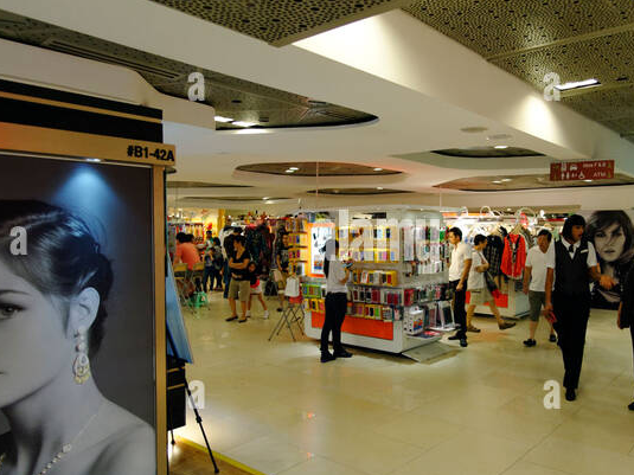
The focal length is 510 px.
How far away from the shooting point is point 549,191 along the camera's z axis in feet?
34.2

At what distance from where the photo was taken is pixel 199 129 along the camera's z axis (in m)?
5.15

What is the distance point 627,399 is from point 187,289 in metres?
10.8

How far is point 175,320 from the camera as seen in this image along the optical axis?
3789 mm

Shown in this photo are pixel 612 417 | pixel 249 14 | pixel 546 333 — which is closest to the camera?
pixel 249 14

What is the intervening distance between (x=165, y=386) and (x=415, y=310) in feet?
18.0

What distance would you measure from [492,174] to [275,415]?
5526 millimetres

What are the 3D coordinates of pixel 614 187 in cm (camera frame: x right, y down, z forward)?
(552, -84, 896)

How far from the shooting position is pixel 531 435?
14.2ft

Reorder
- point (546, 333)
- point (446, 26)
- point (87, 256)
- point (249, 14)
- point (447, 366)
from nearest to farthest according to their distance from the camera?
point (249, 14)
point (87, 256)
point (446, 26)
point (447, 366)
point (546, 333)

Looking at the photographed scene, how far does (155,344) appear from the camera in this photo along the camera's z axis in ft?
10.1

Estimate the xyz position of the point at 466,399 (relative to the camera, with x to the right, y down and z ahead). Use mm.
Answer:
(1723, 1860, 5418)

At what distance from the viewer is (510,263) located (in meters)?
9.70

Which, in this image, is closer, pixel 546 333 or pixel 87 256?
pixel 87 256

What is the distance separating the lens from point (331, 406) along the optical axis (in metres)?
5.40

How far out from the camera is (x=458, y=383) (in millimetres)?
6087

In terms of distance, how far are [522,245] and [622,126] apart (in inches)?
137

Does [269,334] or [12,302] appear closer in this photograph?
[12,302]

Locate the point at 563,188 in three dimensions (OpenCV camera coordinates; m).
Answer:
(5.01, -0.89, 9.89)

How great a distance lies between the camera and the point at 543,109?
5.35 metres

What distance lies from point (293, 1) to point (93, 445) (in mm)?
2386

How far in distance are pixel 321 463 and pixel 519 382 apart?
10.7 ft

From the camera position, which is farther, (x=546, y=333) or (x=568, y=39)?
(x=546, y=333)
